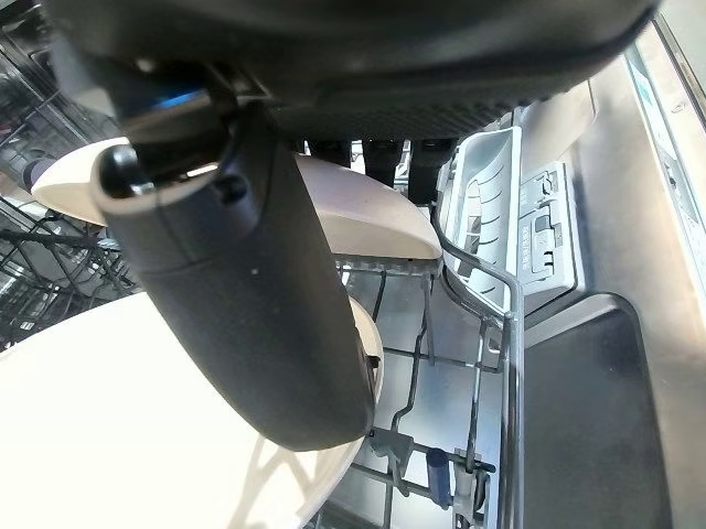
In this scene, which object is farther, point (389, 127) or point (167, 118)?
point (389, 127)

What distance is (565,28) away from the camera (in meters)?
0.043

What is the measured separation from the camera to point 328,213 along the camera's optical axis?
9.3cm

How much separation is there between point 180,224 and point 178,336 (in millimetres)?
28

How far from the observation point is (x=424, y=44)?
0.044 m

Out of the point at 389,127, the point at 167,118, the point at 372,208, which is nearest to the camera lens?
the point at 167,118

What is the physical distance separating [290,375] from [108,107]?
0.055 m

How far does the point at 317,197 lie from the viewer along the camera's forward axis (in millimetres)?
92

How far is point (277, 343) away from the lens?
0.065m

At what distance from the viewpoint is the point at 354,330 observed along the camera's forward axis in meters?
0.081

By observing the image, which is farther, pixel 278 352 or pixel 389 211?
pixel 389 211

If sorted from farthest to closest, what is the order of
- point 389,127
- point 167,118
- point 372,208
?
1. point 372,208
2. point 389,127
3. point 167,118

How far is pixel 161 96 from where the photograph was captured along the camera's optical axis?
4.3cm

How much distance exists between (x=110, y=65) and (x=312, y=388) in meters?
0.065

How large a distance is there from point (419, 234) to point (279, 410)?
66 millimetres

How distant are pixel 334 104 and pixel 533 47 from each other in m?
0.029

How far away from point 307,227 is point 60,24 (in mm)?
41

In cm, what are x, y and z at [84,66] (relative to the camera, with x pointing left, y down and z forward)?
(3.4, -2.7, 4.2)

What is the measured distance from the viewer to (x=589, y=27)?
43mm

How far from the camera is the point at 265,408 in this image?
0.256ft

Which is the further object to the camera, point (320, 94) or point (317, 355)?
point (317, 355)

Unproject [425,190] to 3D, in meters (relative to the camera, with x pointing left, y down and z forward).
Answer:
(-0.027, -0.032, 0.126)

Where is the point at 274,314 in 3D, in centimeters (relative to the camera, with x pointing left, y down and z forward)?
(1.4, 0.7, 6.1)
